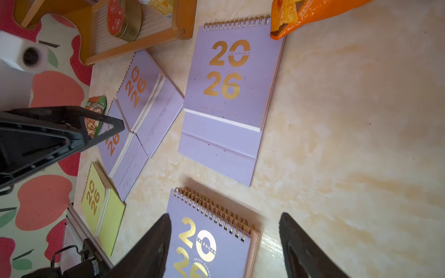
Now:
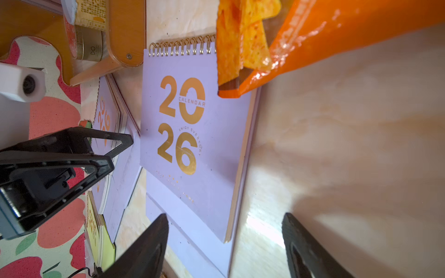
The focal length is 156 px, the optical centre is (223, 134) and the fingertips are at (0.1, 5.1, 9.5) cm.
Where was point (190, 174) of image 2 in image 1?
[233, 98]
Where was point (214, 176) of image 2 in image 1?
[254, 91]
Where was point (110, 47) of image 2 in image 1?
[175, 21]
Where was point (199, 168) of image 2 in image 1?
[242, 91]
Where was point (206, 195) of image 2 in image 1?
[246, 105]
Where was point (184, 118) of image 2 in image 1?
[231, 64]
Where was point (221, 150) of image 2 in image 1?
[260, 76]
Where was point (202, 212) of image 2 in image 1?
[242, 118]
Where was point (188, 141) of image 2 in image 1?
[234, 78]
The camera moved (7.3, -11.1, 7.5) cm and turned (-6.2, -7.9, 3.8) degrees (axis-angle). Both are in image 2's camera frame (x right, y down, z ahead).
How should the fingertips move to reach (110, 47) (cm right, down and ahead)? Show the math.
Match in image 1: (175, 21)
Lens distortion: small
Without the rotation = (175, 21) rotated by (6.2, 7.9, -3.8) degrees = (186, 1)
Shift in x = 186 - 110 = 76 px
Pixels from centre = 186 - 223 = -37 px
Depth = (focal length * move right - pixels from centre * move ahead) / shift = (156 * 7.3 - (-37) * 7.5) / 76 = (1138.8 - (-277.5)) / 76 = 1416.3 / 76 = 18.6 cm
Right of the camera ≈ -13.5 cm
Down from the camera ≈ -9.7 cm
Offset = (right, down, depth) - fingertips = (-13.5, -9.7, 18.6) - (0.1, 5.1, 9.5) = (-13.6, -14.8, 9.1) cm
Between the fingers? no
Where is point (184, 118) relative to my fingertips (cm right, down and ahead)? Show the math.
Match in image 1: (231, 64)
Lens distortion: small, but non-square pixels can throw off triangulation
Estimated depth ≈ 14.3 cm
Right of the camera = (x - centre x) * depth / focal length = (184 - 223) * 14.3 / 156 = -3.6 cm
Down from the camera = (y - centre y) * depth / focal length = (118 - 134) * 14.3 / 156 = -1.5 cm
Offset = (right, down, depth) - fingertips = (-3.6, -1.5, 14.3) - (0.1, 5.1, 9.5) = (-3.7, -6.6, 4.8) cm
Between the fingers? no
